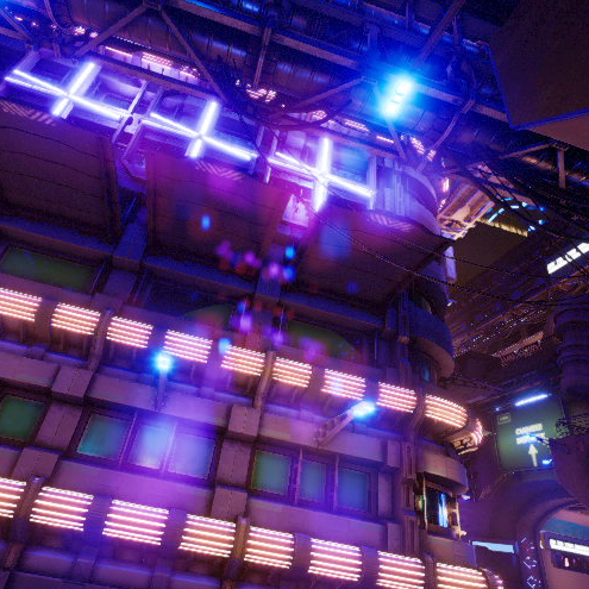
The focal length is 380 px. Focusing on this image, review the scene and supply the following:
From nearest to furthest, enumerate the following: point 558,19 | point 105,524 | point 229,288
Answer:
point 558,19
point 105,524
point 229,288

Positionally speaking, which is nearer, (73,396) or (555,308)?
(73,396)

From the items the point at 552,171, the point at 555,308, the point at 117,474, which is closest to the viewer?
the point at 117,474

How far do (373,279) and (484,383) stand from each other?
10662 mm

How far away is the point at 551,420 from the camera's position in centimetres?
3372

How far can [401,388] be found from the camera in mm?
12967

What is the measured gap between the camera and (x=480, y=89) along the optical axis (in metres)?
11.8

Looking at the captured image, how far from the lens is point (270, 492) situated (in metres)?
11.3

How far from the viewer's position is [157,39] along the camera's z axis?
8.86 meters

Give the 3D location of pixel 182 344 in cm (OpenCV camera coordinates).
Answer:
(-342, 150, 1125)

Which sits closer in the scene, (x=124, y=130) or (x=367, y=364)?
(x=367, y=364)

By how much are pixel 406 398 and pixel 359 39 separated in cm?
1088

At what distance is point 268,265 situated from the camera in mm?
14115

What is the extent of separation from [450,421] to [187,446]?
8.60 metres

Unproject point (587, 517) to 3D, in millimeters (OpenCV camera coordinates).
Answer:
(27615, 21168, 39038)

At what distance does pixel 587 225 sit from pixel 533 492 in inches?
1337

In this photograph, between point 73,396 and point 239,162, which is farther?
point 239,162

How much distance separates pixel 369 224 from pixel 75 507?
10488mm

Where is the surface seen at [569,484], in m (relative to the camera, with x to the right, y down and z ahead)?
(17.55, 12.26, 26.31)

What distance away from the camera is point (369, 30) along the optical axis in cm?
976

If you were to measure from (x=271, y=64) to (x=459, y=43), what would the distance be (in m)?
5.77

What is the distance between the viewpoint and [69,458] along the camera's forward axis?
9.66 metres

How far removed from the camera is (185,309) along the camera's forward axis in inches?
518
